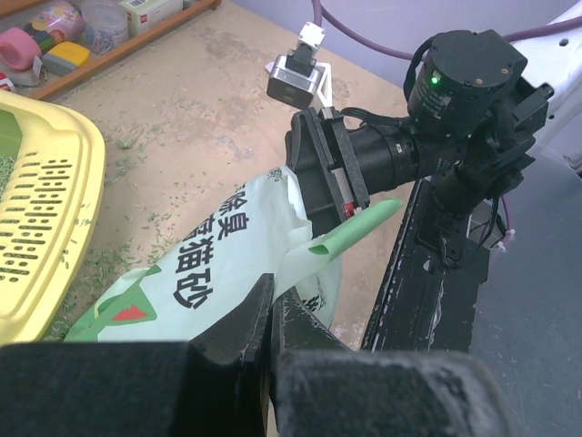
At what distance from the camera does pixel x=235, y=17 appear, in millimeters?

688 mm

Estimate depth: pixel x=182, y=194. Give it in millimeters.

442 mm

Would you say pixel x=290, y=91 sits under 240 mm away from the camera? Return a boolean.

false

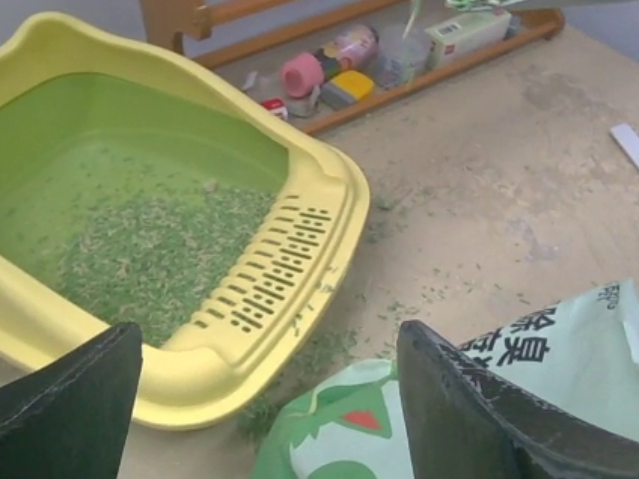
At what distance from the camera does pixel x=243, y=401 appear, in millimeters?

362 mm

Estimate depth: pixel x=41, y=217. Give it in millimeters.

552 mm

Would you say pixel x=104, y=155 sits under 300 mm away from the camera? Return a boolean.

false

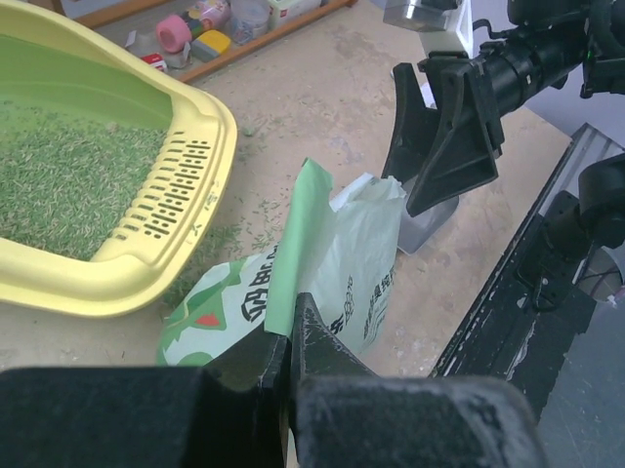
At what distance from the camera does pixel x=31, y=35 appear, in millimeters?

406 mm

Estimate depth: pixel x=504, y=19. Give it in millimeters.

656 mm

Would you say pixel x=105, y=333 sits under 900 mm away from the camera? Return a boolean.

true

